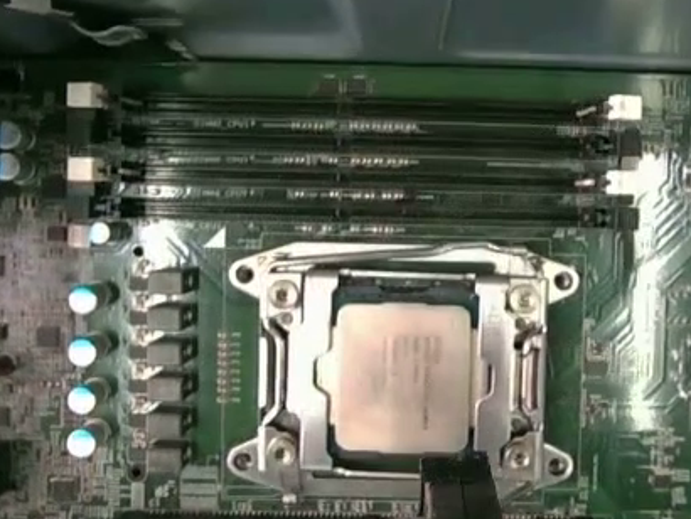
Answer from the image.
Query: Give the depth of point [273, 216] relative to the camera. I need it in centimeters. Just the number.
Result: 20.0
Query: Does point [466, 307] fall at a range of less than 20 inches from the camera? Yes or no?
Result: Yes.
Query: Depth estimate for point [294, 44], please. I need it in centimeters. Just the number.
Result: 18.6
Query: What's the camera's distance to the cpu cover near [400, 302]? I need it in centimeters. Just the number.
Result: 19.4
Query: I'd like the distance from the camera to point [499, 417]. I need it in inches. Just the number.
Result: 7.5
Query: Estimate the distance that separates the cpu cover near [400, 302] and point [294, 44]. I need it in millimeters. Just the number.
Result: 79
